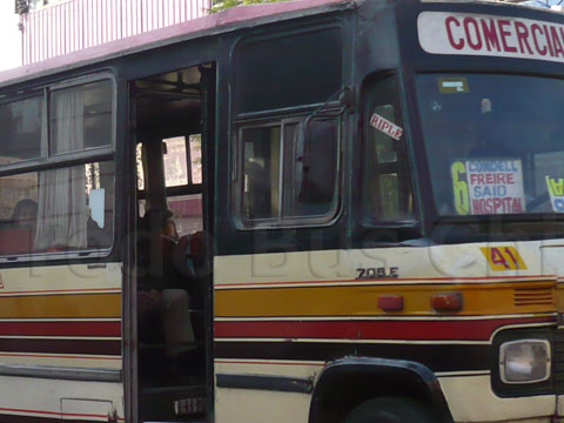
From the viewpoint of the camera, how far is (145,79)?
782 centimetres

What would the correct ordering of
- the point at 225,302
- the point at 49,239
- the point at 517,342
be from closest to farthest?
the point at 517,342
the point at 225,302
the point at 49,239

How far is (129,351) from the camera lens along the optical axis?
25.2 feet

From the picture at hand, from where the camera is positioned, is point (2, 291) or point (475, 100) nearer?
point (475, 100)

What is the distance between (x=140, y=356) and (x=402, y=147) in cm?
255

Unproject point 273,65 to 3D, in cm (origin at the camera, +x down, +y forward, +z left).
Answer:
(-79, 691, 5)

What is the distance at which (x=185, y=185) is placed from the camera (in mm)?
9158

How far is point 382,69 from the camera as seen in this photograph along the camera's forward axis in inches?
250

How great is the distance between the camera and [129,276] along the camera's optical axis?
775 cm

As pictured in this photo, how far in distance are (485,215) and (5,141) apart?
3994 mm

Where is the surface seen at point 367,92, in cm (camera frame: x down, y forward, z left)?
(-60, 640, -43)

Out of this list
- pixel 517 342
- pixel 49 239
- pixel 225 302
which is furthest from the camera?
pixel 49 239

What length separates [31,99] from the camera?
8.65 metres

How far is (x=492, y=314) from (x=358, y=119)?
1230 millimetres

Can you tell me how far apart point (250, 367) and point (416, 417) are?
3.83ft

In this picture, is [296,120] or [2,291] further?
[2,291]

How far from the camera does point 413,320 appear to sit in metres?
6.05

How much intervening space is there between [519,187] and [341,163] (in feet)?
2.92

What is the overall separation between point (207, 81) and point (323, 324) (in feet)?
5.72

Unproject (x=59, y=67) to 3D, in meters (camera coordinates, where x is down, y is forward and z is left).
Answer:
(-0.95, 8.45, 1.47)

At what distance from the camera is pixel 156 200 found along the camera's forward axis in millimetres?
8896

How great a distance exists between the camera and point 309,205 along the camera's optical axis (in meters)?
6.58

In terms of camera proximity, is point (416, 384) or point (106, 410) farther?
point (106, 410)
